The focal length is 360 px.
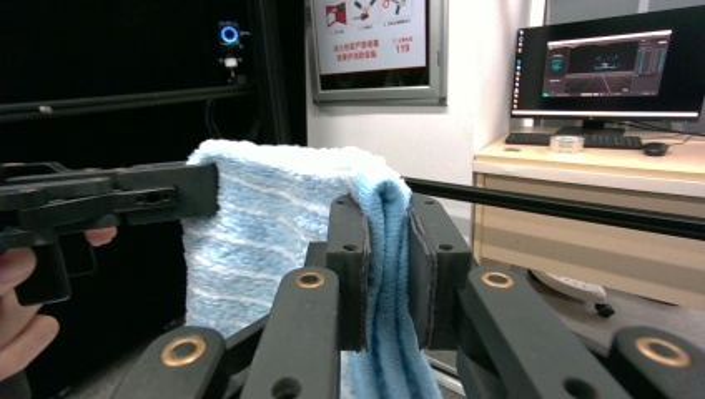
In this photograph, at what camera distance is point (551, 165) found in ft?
3.76

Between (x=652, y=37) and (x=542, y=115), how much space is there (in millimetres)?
410

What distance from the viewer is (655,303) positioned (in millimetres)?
1549

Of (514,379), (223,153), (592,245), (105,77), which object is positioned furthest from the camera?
(592,245)

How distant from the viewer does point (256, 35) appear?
4.226 feet

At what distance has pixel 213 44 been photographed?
1280 mm

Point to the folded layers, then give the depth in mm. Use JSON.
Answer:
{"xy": [386, 250], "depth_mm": 99}

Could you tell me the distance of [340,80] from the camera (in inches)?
58.89

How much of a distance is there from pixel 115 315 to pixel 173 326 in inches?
10.26

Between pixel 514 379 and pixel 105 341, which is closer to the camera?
pixel 514 379

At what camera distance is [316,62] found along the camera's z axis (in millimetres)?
1536

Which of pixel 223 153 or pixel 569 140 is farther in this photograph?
pixel 569 140

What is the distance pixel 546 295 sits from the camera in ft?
5.46

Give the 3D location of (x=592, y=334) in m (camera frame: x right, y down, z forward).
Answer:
(0.947, 0.535, 1.409)

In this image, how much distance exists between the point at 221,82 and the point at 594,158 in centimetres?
130.5

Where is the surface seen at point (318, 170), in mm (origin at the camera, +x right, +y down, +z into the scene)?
(-12, -10, 129)

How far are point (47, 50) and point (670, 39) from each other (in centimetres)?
186.1

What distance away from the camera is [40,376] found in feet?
3.85
